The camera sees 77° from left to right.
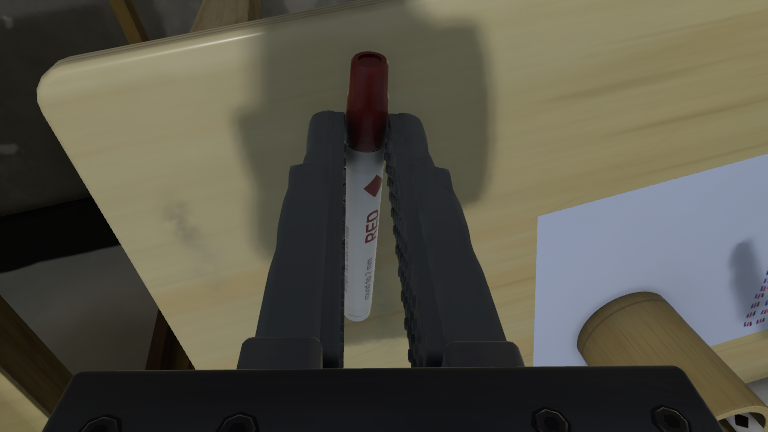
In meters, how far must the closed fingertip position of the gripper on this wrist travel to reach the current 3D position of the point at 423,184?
0.050

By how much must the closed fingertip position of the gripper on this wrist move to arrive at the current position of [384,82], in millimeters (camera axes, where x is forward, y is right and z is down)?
(-20, 6, -12)

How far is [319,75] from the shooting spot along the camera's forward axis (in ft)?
0.756

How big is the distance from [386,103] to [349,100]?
11 millimetres

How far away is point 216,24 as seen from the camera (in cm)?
37.5

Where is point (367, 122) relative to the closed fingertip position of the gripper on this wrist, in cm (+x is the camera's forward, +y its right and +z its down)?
(-1.4, 0.1, -0.2)

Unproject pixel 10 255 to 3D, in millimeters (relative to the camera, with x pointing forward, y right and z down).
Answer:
(894, -686, 73)

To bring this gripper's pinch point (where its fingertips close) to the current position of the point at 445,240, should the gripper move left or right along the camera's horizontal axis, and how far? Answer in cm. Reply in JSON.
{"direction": "right", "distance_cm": 1.9}

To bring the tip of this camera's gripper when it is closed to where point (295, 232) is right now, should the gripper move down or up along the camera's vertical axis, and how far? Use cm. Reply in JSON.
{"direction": "down", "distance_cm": 3.1}

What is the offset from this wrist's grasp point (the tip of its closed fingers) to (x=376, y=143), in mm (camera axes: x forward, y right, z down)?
(-7, 4, 4)

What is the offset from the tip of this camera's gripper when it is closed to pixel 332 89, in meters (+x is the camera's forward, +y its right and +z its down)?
(0.070, -0.019, -0.034)

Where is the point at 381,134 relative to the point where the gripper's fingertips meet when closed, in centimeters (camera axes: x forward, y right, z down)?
(-0.8, 0.5, 0.1)

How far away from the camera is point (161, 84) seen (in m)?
0.218

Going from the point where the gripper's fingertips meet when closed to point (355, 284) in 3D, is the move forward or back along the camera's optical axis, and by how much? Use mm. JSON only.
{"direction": "forward", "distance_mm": 46}

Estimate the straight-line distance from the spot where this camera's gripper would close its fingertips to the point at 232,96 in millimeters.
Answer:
93

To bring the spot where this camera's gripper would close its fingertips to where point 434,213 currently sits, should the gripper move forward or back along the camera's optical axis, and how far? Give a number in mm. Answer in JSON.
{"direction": "back", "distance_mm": 54}

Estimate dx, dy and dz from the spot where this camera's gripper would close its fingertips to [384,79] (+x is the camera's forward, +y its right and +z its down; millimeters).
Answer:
(-21, 6, -13)

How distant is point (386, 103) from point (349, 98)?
0.012 metres

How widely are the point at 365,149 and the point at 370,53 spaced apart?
0.030 metres

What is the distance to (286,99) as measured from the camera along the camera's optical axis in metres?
0.234
